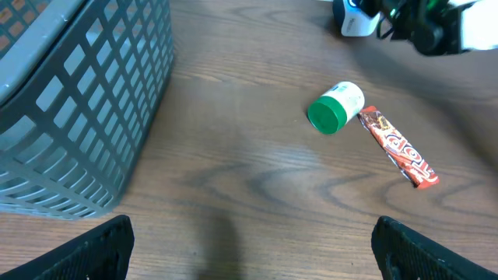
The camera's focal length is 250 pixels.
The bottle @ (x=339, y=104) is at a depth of 16.5 in.
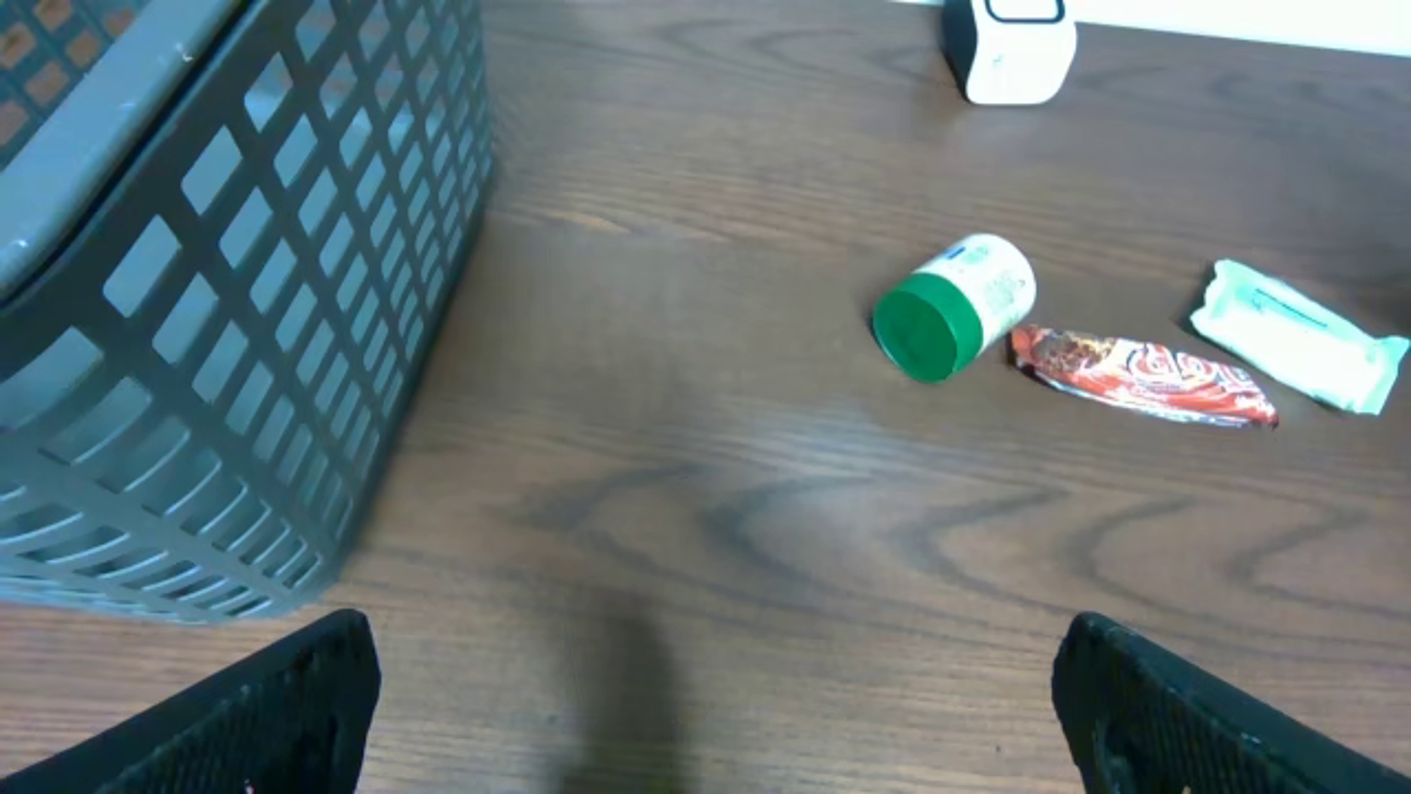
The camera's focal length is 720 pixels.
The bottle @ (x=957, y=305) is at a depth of 16.5 in.
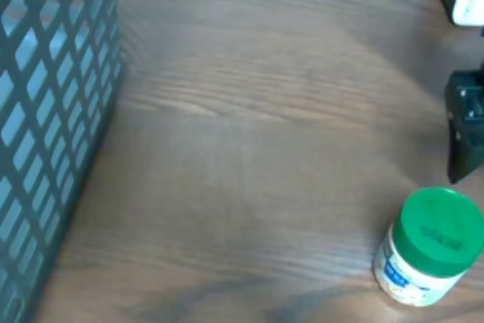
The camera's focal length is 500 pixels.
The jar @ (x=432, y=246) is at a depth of 13.6 in.
